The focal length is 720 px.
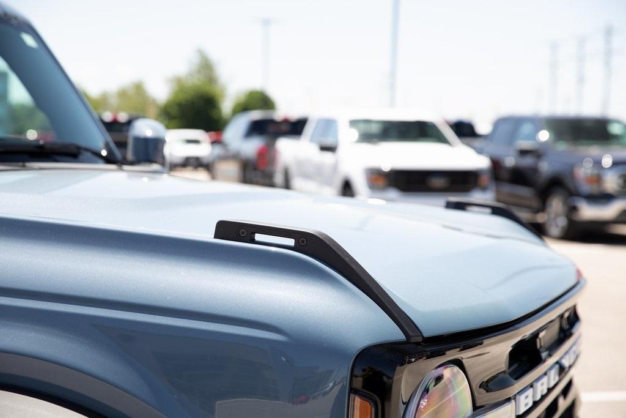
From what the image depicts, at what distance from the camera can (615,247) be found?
10320 mm

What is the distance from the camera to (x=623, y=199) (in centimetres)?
1030

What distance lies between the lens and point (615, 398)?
13.1ft

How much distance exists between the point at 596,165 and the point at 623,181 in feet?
1.43

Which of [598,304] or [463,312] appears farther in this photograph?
[598,304]

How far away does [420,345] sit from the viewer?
1.31m

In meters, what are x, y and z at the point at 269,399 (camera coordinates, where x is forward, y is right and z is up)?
(1.24, -0.08, -0.33)

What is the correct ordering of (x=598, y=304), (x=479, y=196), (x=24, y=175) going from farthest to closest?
1. (x=479, y=196)
2. (x=598, y=304)
3. (x=24, y=175)

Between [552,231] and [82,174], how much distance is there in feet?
32.4

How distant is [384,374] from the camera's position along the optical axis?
4.07ft

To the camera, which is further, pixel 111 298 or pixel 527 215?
pixel 527 215

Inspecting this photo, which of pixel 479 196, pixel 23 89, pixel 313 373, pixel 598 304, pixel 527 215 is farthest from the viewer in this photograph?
pixel 527 215

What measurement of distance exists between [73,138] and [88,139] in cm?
6

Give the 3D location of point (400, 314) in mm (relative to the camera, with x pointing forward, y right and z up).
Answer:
(1308, 159, -193)

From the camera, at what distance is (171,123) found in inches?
2894

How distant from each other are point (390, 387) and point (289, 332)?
0.20 metres

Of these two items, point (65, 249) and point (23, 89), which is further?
point (23, 89)

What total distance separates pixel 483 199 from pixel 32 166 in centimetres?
780

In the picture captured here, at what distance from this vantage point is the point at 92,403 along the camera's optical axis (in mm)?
1299

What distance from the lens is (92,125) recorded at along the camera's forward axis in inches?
115

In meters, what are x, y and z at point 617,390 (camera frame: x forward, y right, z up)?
(4.17, 1.77, -1.05)

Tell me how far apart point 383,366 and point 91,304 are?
551 millimetres

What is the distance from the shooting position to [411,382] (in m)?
1.28
